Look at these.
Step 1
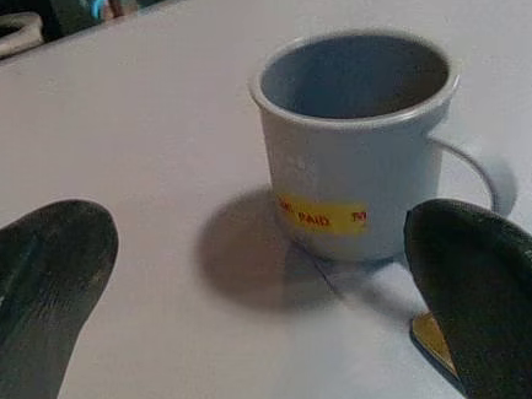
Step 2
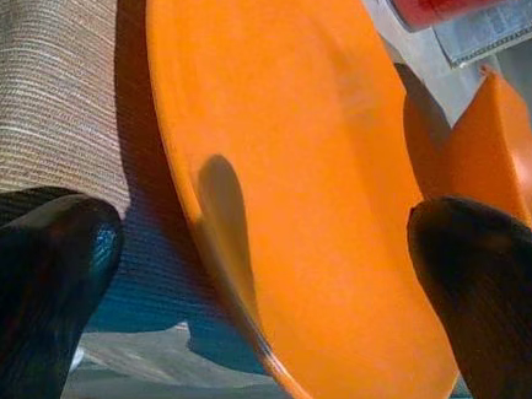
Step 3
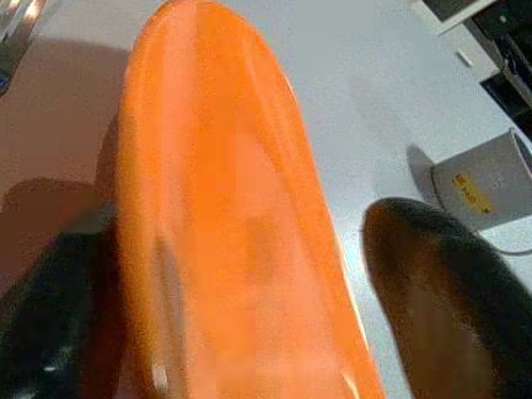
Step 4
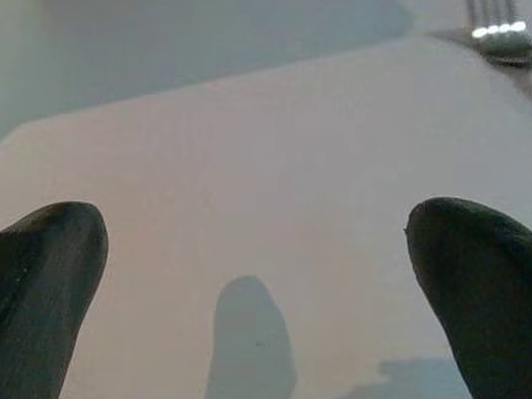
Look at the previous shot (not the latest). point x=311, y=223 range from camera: 23.1 centimetres
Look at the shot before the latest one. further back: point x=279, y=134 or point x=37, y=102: Point x=279, y=134
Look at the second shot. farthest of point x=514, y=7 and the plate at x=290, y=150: Point x=514, y=7
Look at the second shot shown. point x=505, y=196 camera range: 26.5 centimetres
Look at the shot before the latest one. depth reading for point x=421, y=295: 8.3 centimetres
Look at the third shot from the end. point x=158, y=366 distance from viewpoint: 14.3 centimetres
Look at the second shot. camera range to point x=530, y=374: 7.2 centimetres
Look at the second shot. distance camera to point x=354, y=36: 26.2 centimetres
